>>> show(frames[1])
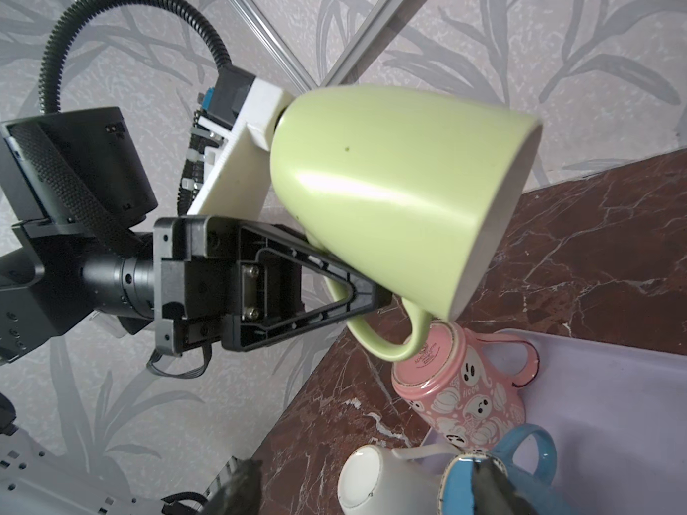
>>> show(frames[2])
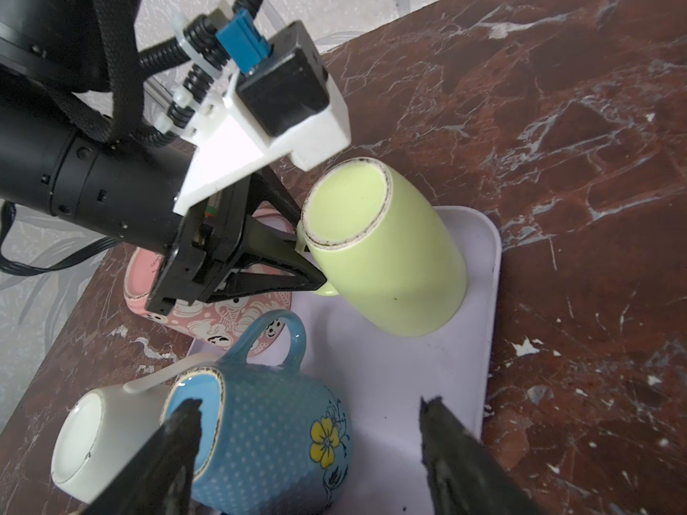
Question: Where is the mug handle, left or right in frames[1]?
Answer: Right

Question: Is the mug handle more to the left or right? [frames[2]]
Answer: Left

